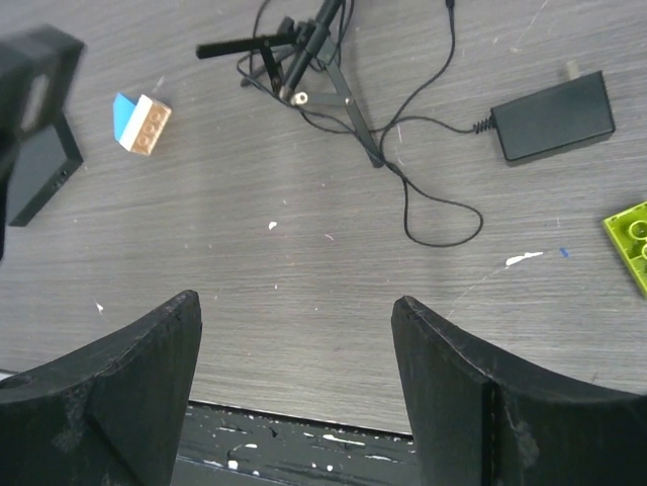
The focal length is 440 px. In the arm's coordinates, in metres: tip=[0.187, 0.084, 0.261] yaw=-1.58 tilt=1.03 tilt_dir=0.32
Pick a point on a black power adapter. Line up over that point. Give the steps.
Black power adapter: at (554, 120)
Where the gripper would land: (438, 288)
Error right in the image ≈ 0.090 m
Error up in the image ≈ 0.120 m
Image right, in the arm's axes = (cos(yaw), sin(yaw)) = (cos(-1.58), sin(-1.58)) = (-0.009, -1.000)
Image up, in the arm's axes = (-sin(yaw), cos(yaw)) = (1.000, -0.009)
Move = error right × image right + error up × image up = 0.090 × (-0.009, -1.000) + 0.120 × (1.000, -0.009) = (0.119, -0.091) m
Goal = tip + move = (0.187, 0.084) + (0.119, -0.091) = (0.306, -0.007) m
Distance to move = √(0.119² + (-0.091)²) = 0.150 m
Lined up already (within 0.02 m)? 0.150 ≥ 0.02, so no
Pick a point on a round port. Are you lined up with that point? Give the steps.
Round port: at (641, 228)
Where the gripper would land: (438, 288)
Error right in the image ≈ 0.141 m
Error up in the image ≈ 0.042 m
Image right, in the arm's axes = (cos(yaw), sin(yaw)) = (cos(-1.58), sin(-1.58)) = (-0.009, -1.000)
Image up, in the arm's axes = (-sin(yaw), cos(yaw)) = (1.000, -0.009)
Move = error right × image right + error up × image up = 0.141 × (-0.009, -1.000) + 0.042 × (1.000, -0.009) = (0.041, -0.141) m
Goal = tip + move = (0.187, 0.084) + (0.041, -0.141) = (0.228, -0.057) m
Distance to move = √(0.041² + (-0.141)²) = 0.147 m
Lined up (within 0.02 m)? 0.147 ≥ 0.02, so no
